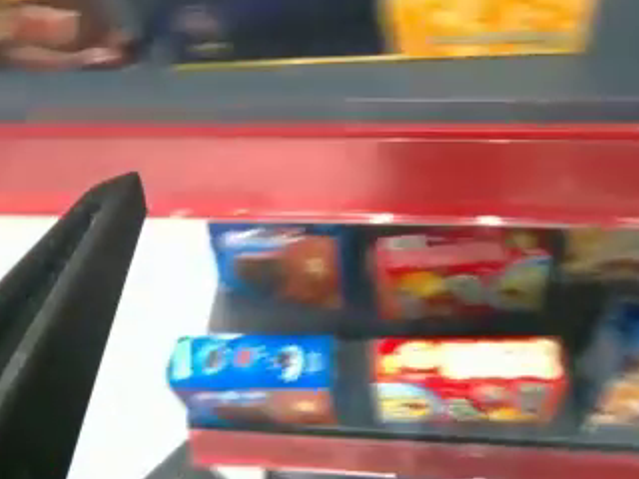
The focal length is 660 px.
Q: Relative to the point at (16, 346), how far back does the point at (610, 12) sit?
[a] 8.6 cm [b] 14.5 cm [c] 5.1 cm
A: b
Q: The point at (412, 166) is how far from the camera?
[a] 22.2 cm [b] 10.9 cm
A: a
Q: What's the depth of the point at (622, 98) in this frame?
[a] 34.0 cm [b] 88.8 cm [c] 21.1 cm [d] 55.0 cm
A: c
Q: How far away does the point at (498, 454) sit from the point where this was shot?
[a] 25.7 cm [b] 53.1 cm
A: b
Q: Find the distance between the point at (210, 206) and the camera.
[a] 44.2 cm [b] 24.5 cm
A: b
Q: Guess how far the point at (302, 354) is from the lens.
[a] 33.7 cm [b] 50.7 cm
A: b
